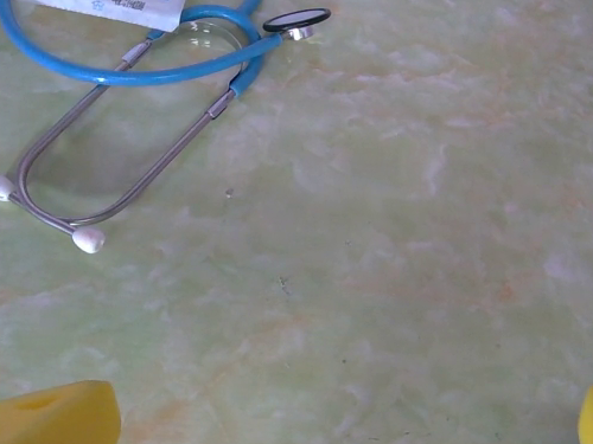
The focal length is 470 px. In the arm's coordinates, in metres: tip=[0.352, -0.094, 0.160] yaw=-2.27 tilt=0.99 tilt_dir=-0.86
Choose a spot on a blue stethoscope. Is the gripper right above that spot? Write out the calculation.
Blue stethoscope: pixel (293, 25)
Where the gripper would land: (276, 424)
Gap right in the picture ≈ -0.009 m (measured in the arm's xy plane; from this camera angle, the point appears right of the landing spot)
Gap up in the picture ≈ 0.236 m
Picture right, in the arm's axes = (cos(yaw), sin(yaw)) = (cos(-2.27), sin(-2.27)) = (-0.644, -0.765)
Picture up, in the arm's axes = (-sin(yaw), cos(yaw)) = (0.765, -0.644)
Move = gap right · picture right + gap up · picture up = -0.009 · (-0.644, -0.765) + 0.236 · (0.765, -0.644) = (0.186, -0.145) m
New position = tip + move = (0.352, -0.094) + (0.186, -0.145) = (0.538, -0.239) m
Length of the move = √(0.186² + (-0.145)²) = 0.236 m
Lined up (within 0.02 m)? 0.236 ≥ 0.02, so no
